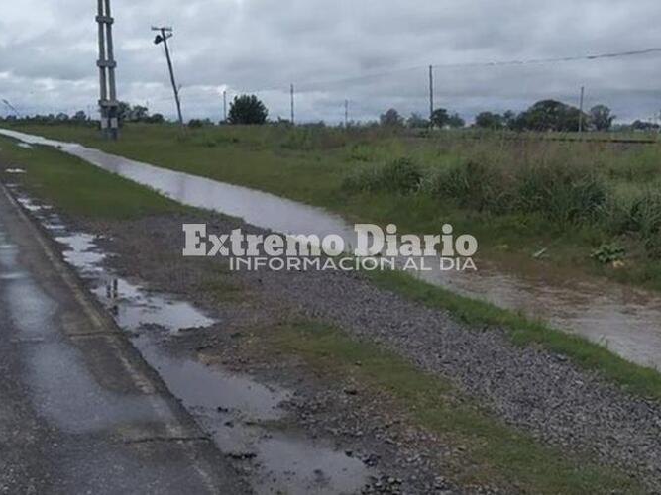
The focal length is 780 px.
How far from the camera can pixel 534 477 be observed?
14.8 feet

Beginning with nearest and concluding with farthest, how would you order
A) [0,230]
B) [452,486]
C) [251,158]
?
[452,486]
[0,230]
[251,158]

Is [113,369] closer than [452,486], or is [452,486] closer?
[452,486]

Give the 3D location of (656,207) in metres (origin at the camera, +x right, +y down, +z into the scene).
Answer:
(5.24, -0.65, 12.59)

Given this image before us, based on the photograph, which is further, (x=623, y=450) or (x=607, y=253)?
(x=607, y=253)

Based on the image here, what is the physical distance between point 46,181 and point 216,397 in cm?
2229

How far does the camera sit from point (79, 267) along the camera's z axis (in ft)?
36.9

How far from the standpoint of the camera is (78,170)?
31319 mm

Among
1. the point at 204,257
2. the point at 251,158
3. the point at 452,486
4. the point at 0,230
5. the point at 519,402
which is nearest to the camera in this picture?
the point at 452,486

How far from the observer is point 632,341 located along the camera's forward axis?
8.76 meters

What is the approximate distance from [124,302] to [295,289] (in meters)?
2.13

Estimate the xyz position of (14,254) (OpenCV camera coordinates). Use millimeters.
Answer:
(-4898, 115, 12144)

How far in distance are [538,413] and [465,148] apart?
46.3 ft

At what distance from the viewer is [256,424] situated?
547cm

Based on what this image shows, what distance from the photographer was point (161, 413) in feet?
18.2

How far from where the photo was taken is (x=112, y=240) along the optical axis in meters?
14.1

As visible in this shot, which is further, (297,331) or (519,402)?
(297,331)

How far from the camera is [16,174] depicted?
29476 mm

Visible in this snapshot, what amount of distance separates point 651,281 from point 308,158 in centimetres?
2318

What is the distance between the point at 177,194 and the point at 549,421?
2061 cm

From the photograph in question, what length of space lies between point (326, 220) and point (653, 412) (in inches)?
532

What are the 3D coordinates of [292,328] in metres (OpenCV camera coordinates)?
(-0.38, 0.81, 7.87)

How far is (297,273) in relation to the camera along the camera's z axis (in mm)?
11219
